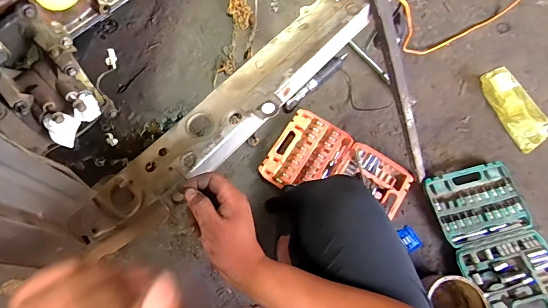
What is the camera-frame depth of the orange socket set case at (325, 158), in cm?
105.2
